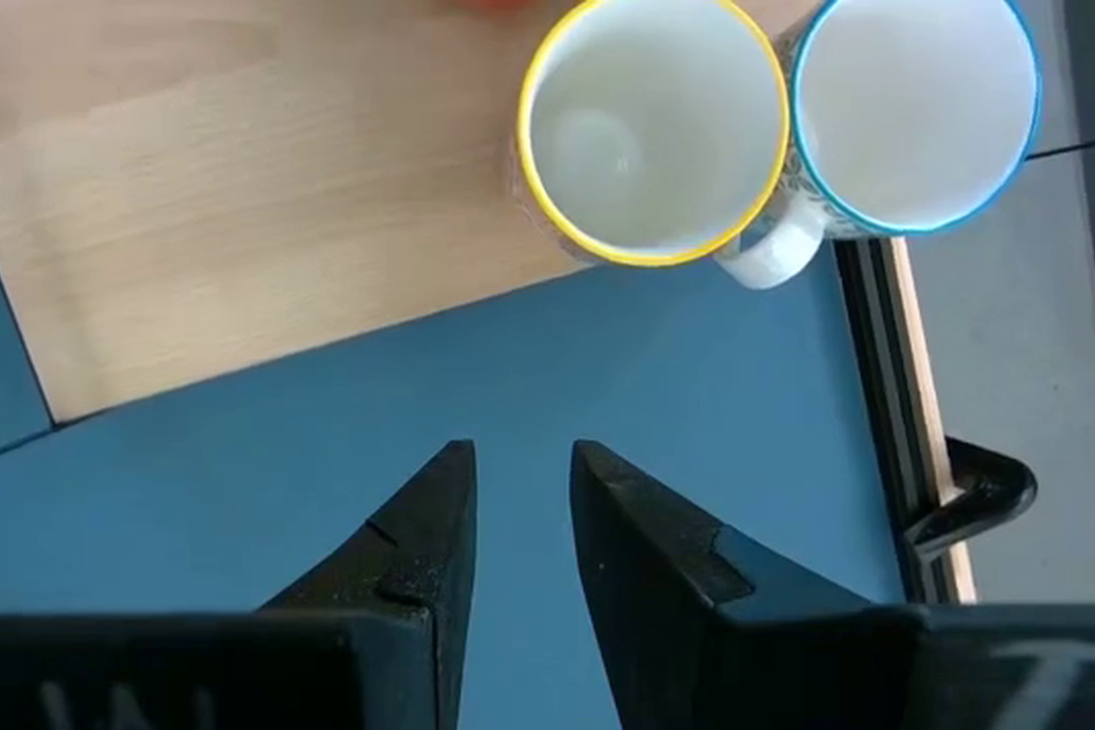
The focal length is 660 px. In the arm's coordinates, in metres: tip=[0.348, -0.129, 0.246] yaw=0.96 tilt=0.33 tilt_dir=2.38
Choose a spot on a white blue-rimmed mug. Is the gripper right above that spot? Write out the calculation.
White blue-rimmed mug: pixel (912, 102)
Spot straight below the gripper: (473, 381)
Offset right in the picture ≈ 0.139 m
Offset up in the picture ≈ 0.101 m
Picture right, in the arm's axes = (cos(yaw), sin(yaw)) = (cos(0.96), sin(0.96)) = (0.574, 0.819)
Picture up, in the arm's axes = (-sin(yaw), cos(yaw)) = (-0.819, 0.574)
Move = offset right * picture right + offset up * picture up = 0.139 * (0.574, 0.819) + 0.101 * (-0.819, 0.574) = (-0.003, 0.172) m
Goal = tip + move = (0.348, -0.129) + (-0.003, 0.172) = (0.345, 0.043) m
Distance to move = sqrt((-0.003)^2 + 0.172^2) = 0.172 m
Lined up (within 0.02 m)? 0.172 >= 0.02, so no
